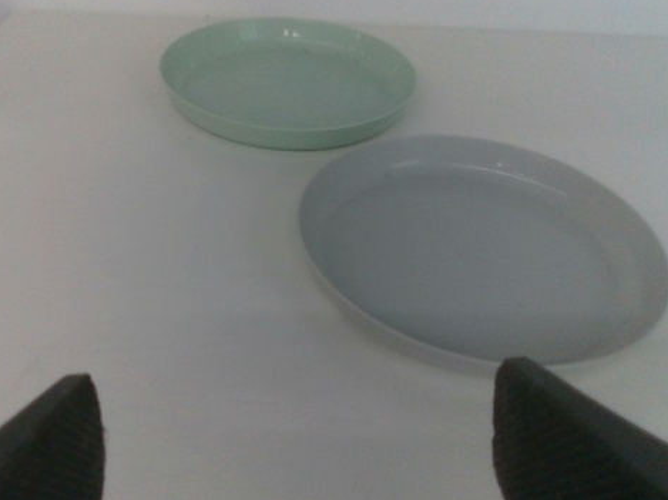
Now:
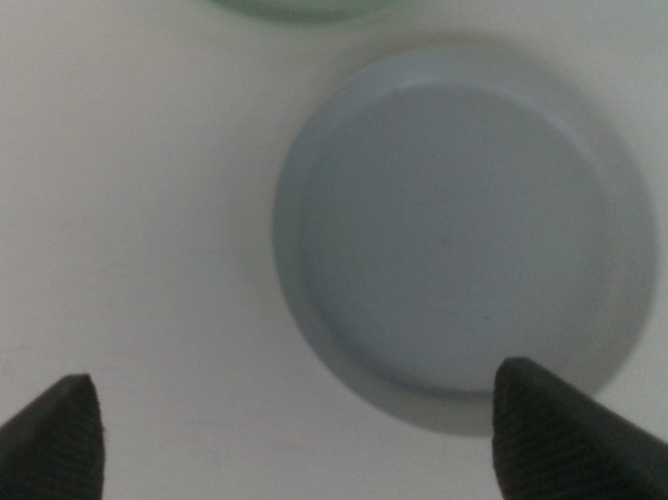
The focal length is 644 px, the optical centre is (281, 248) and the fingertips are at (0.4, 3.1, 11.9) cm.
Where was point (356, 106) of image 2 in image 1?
[355, 178]
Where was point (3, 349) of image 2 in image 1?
[34, 346]
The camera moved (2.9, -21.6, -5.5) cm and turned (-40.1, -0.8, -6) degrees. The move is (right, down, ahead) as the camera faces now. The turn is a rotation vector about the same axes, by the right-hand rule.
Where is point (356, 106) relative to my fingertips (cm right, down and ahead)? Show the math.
In image 1: (355, 178)
Lens distortion: small
Corrected for the turn = (355, 178) rotated by (40.1, 0.8, 6) degrees = (440, -410)
Disparity in y = -410 − 106 = -516 px
Pixels from centre = -410 − 248 = -658 px
Depth = (focal length × move down − pixels from centre × move ahead) ÷ disparity = (644 × (-21.6) − (-658) × (-5.5)) ÷ (-516) = (-13910.4 − 3619) ÷ (-516) = -17529.4 ÷ (-516) = 34.0 cm
Right of the camera = (x − centre x) × depth ÷ focal length = (356 − 281) × 34.0 ÷ 644 = 4.0 cm
Down from the camera = (y − centre y) × depth ÷ focal length = (106 − 248) × 34.0 ÷ 644 = -7.5 cm
Offset = (right, down, depth) − fingertips = (4.0, -7.5, 34.0) − (0.4, 3.1, 11.9) = (3.6, -10.6, 22.1) cm
Between the fingers? no
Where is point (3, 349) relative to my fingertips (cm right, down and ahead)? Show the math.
In image 1: (34, 346)
Lens distortion: small
Corrected for the turn = (34, 346) rotated by (40.1, 0.8, 6) degrees = (19, -178)
Disparity in y = -178 − 349 = -527 px
Pixels from centre = -178 − 248 = -426 px
Depth = (focal length × move down − pixels from centre × move ahead) ÷ disparity = (644 × (-21.6) − (-426) × (-5.5)) ÷ (-527) = (-13910.4 − 2343) ÷ (-527) = -16253.4 ÷ (-527) = 30.8 cm
Right of the camera = (x − centre x) × depth ÷ focal length = (3 − 281) × 30.8 ÷ 644 = -13.3 cm
Down from the camera = (y − centre y) × depth ÷ focal length = (349 − 248) × 30.8 ÷ 644 = 4.8 cm
Offset = (right, down, depth) − fingertips = (-13.3, 4.8, 30.8) − (0.4, 3.1, 11.9) = (-13.7, 1.7, 18.9) cm
Between the fingers? no
